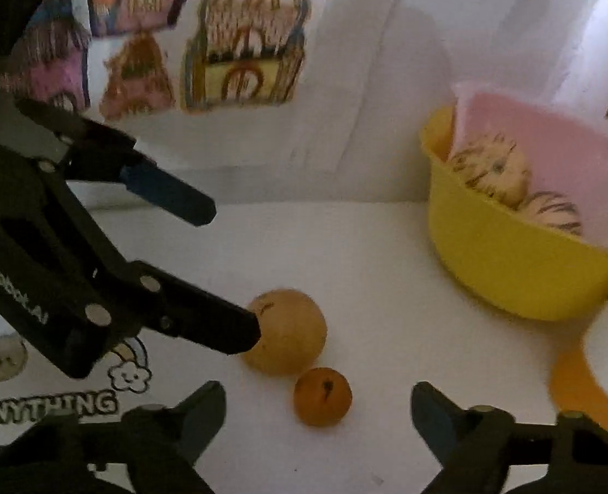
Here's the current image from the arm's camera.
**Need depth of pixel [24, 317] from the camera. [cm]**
8.4 cm

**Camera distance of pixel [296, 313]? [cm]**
20.1 cm

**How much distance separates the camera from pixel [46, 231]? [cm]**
9.3 cm

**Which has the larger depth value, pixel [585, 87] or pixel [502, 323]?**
Pixel [585, 87]

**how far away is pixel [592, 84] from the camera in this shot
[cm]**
30.8 cm

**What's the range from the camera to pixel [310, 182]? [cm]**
33.8 cm

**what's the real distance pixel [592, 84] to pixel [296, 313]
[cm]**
36.6 cm

